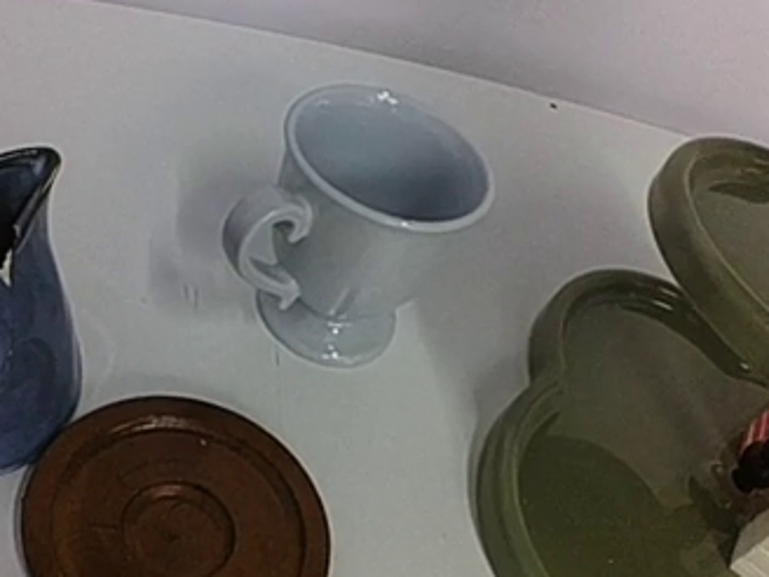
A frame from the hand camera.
Input: Fingers open to 200 mm. Is the pale mug too wide for them? (Y/N)
Output: N.
Input: Horizontal direction for moving the pale mug to the brown saucer near (174, 528)? (left/right)
Output: left
Input: Assuming the brown saucer near (174, 528) stays put, should the pale mug be carried down or up in the picture to reach it?
Output: down
